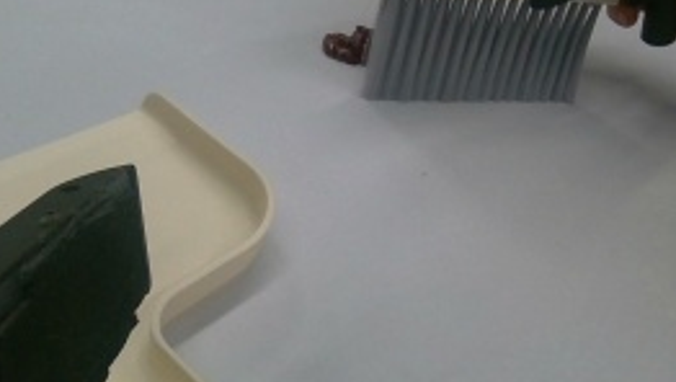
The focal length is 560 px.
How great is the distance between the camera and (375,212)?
9.90 inches

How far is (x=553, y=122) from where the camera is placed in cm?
34.6

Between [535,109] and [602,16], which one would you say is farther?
[602,16]

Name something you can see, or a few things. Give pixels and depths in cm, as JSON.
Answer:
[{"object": "bristles", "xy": [483, 42], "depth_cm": 32.2}, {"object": "dustpan", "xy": [187, 202], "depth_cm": 22.6}, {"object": "small dark red scrap", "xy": [349, 45], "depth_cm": 34.8}]

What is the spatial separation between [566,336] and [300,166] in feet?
0.445

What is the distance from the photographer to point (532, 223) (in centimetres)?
26.9

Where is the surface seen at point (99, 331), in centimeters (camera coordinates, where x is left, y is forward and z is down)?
(3.2, 7.6, 1.9)

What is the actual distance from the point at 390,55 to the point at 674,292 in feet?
0.602

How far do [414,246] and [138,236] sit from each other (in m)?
0.169

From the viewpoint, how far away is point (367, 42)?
0.350 metres

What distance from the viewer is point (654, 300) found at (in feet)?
0.812

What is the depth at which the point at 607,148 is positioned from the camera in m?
0.337

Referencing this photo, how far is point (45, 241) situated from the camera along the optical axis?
0.220 feet

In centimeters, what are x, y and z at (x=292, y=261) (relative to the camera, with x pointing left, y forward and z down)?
(1.7, 22.1, 2.8)

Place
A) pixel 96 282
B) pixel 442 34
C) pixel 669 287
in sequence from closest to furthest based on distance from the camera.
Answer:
pixel 96 282 → pixel 669 287 → pixel 442 34

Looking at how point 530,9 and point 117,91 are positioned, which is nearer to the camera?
point 117,91

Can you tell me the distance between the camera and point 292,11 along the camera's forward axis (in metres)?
0.381

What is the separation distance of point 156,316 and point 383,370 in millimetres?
78
